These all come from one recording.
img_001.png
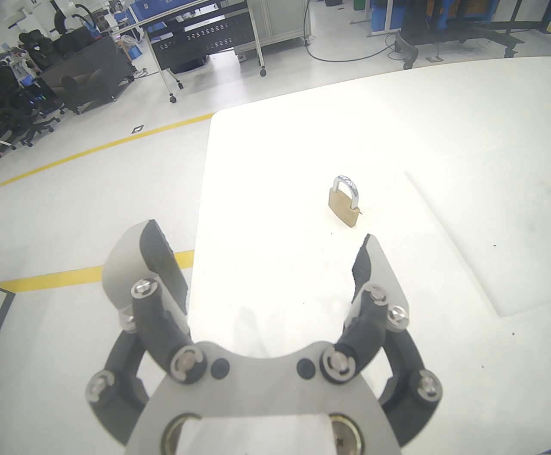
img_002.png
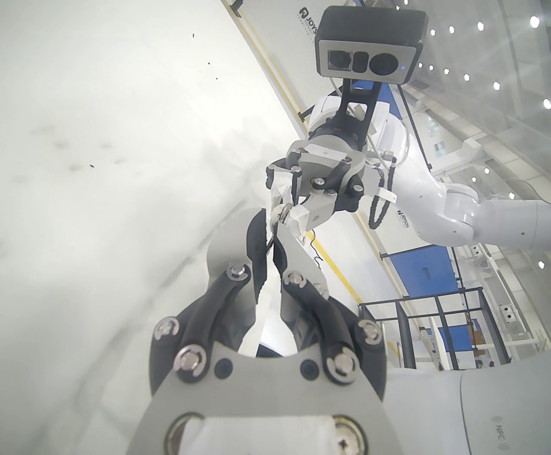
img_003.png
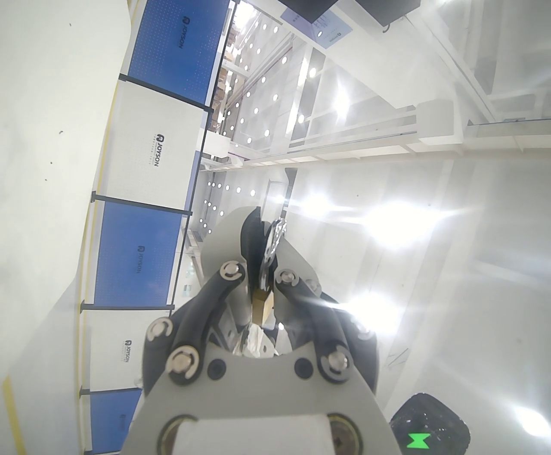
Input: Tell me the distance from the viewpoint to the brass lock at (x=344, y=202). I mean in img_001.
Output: Roughly 0.8ft from the viewpoint.
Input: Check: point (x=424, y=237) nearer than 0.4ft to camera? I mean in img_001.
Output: No.
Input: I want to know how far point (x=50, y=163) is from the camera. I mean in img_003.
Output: Roughly 0.8ft.
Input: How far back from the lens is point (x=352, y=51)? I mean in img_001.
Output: That's 6.8ft.
